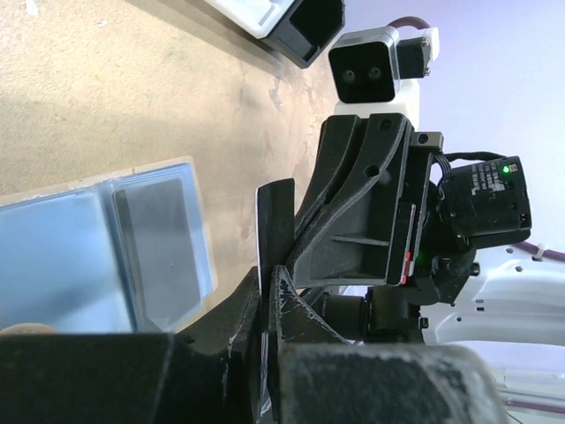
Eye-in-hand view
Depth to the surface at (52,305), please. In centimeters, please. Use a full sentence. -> The surface at (52,305) appears at a camera distance of 14.3 cm.
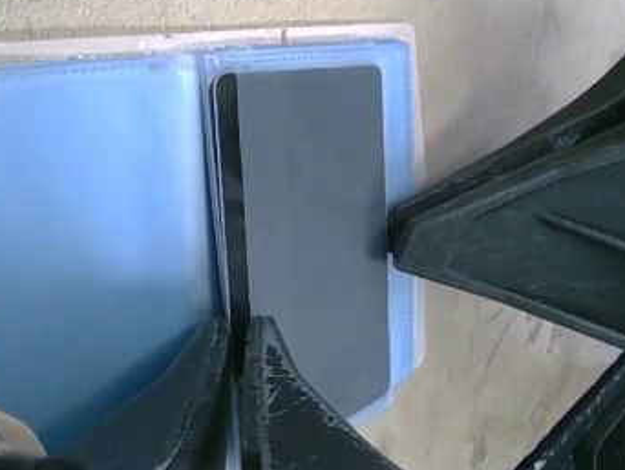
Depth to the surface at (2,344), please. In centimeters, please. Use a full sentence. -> The surface at (2,344) appears at a camera distance of 11.3 cm.
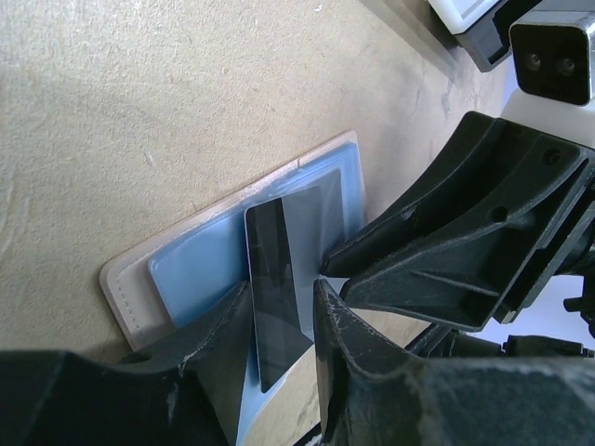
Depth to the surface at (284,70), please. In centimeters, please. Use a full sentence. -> The surface at (284,70) appears at a camera distance of 16.0 cm.
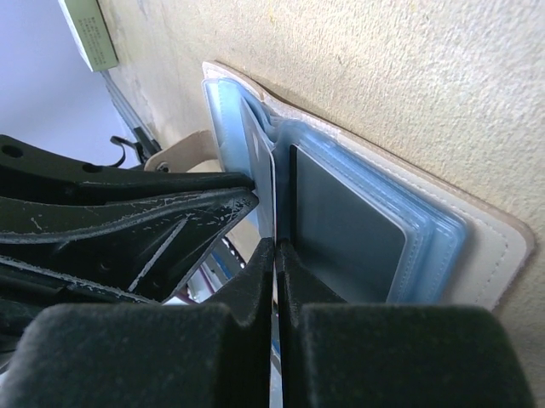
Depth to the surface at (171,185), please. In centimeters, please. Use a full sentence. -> The surface at (171,185) appears at a camera distance of 16.8 cm.
